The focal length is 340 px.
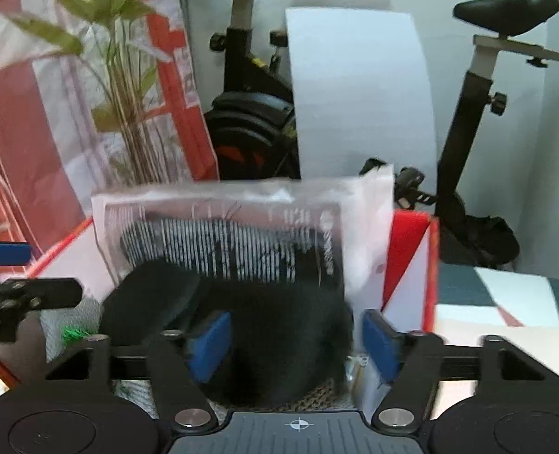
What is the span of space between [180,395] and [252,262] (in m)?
0.21

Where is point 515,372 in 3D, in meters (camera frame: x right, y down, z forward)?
(0.059, 0.036, 0.066)

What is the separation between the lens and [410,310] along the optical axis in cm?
21.0

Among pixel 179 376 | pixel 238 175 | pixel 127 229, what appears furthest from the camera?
pixel 238 175

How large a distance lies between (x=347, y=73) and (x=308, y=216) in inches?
25.86

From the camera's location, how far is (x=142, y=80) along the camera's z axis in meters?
0.66

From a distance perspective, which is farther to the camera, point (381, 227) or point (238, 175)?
point (238, 175)

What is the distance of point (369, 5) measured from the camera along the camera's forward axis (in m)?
0.85

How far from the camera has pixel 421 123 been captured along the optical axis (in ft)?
2.58

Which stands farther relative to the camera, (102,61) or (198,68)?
(198,68)

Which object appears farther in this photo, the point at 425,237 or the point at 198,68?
the point at 198,68

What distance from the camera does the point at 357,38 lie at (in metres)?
0.76

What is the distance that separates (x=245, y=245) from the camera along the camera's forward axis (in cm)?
27.1

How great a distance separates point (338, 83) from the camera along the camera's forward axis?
774mm

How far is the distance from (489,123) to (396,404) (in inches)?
43.49

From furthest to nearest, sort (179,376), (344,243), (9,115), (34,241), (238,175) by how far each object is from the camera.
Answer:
(238,175) > (34,241) > (9,115) > (344,243) > (179,376)

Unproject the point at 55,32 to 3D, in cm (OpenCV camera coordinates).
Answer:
(-39.6, -34.1, 44.0)

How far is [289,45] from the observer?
760 mm

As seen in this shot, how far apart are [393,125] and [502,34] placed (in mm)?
358

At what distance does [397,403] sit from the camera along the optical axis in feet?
0.19

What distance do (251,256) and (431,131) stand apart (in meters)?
0.70

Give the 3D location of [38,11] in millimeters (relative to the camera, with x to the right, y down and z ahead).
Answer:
(-413, -368, 393)

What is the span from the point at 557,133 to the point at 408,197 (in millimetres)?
510
